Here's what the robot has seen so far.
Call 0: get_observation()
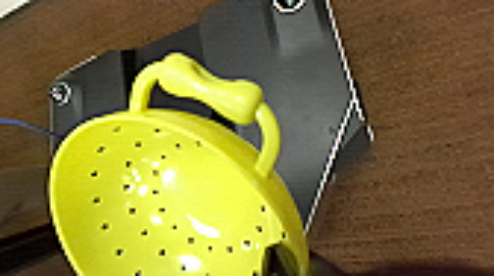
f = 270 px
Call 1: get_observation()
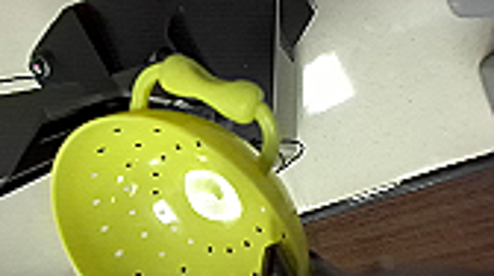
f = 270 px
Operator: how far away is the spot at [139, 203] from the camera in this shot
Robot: approx. 156 mm
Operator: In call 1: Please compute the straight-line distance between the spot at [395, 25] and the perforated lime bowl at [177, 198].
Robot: approx. 740 mm
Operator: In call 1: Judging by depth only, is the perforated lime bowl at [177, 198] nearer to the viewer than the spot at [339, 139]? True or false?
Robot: true
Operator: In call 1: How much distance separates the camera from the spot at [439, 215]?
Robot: approx. 774 mm
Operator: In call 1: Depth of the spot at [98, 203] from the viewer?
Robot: approx. 149 mm
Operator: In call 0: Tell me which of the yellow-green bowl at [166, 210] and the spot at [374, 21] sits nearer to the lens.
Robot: the yellow-green bowl at [166, 210]
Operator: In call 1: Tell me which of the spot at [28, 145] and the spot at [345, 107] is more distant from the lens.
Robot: the spot at [345, 107]
